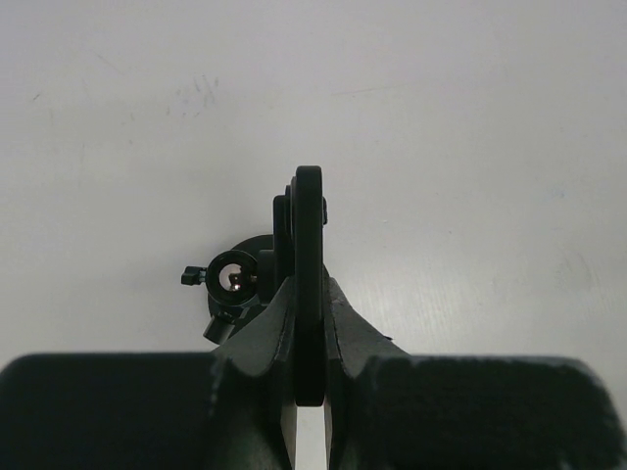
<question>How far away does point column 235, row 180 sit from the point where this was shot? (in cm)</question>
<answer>37.6 cm</answer>
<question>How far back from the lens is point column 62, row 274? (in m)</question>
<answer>0.358 m</answer>
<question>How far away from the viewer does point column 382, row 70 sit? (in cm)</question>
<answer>40.0 cm</answer>
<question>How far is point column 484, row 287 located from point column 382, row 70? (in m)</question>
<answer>0.244 m</answer>
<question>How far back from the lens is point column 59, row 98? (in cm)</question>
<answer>38.7 cm</answer>
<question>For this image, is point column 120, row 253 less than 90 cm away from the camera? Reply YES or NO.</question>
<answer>YES</answer>
